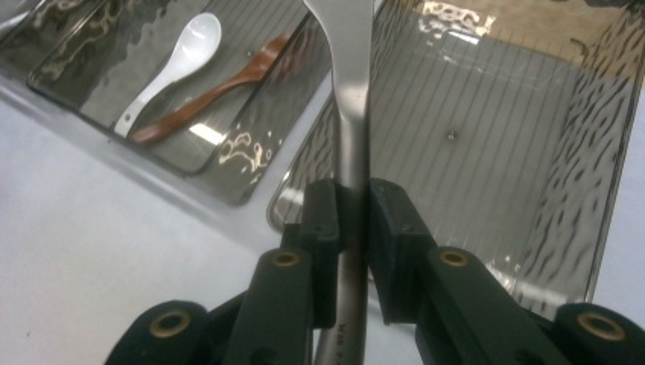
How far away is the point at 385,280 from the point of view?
7.6 centimetres

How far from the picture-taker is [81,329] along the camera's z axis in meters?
0.24

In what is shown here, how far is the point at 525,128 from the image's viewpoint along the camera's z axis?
25.6 cm

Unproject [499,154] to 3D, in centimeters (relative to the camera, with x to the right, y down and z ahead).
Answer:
(13.5, -2.2, 25.1)

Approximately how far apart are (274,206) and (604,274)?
0.22 meters

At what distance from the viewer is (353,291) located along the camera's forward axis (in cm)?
9.2

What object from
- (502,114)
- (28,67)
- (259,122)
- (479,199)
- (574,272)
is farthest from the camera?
(28,67)

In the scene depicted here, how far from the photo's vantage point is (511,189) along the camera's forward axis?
0.792 feet

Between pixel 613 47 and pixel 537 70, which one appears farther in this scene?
pixel 537 70

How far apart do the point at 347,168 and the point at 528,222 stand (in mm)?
205

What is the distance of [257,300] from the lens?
0.06 meters

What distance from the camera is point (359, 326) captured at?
95 millimetres

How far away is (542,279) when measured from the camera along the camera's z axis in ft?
0.63

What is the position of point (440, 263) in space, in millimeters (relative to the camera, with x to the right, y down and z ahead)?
(24, 16, 67)

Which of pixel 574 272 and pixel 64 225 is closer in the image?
pixel 574 272

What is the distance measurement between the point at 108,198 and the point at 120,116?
70mm

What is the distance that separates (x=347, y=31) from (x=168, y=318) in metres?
0.07

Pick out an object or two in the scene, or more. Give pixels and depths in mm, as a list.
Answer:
- knife [349, 84]: 82 mm
